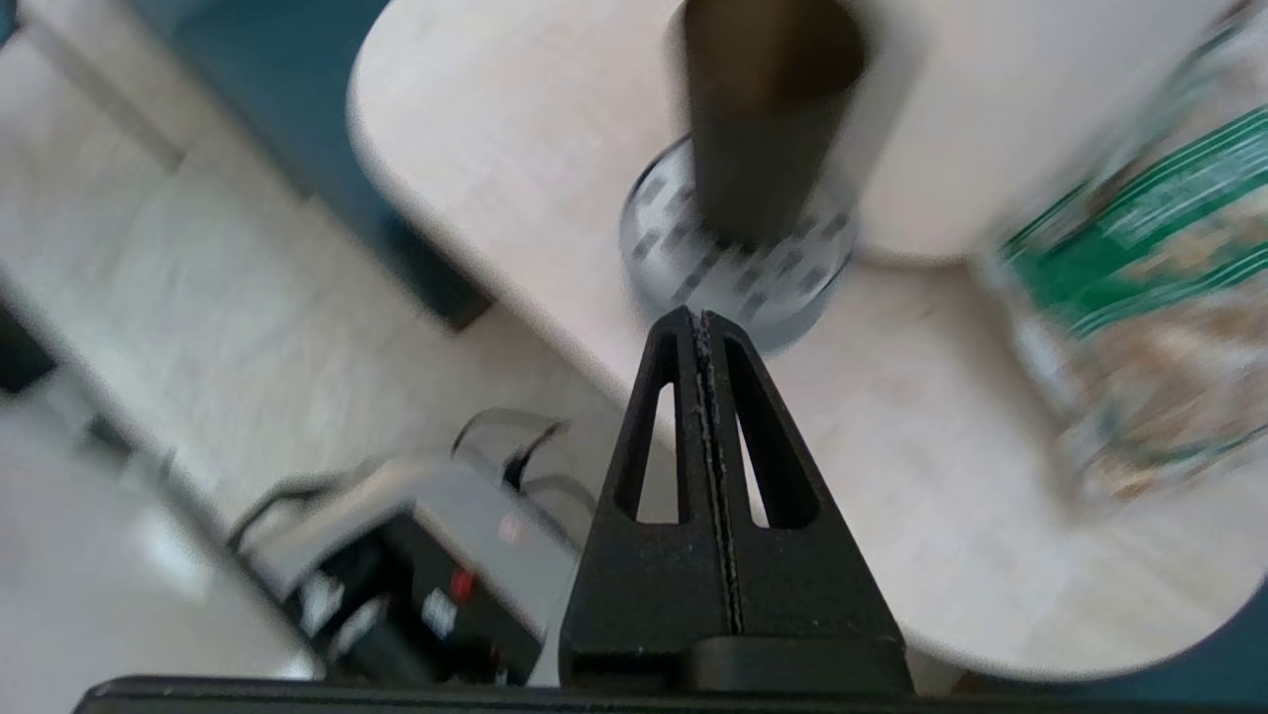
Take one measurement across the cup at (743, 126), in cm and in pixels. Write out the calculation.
True span ≈ 6.0 cm
Opposite edges: (687, 126), (840, 126)
Span in the image = 840 - 687 = 153 px
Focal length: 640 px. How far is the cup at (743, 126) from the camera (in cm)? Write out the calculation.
Depth = focal length · true span / span in the image = 640 · 6.0 / 153 = 25.1 cm
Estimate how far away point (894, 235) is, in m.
0.344
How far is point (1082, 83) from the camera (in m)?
0.242
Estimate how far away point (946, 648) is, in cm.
29.0
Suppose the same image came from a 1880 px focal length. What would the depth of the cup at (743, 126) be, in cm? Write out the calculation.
Depth = focal length · true span / span in the image = 1880 · 6.0 / 153 = 73.7 cm
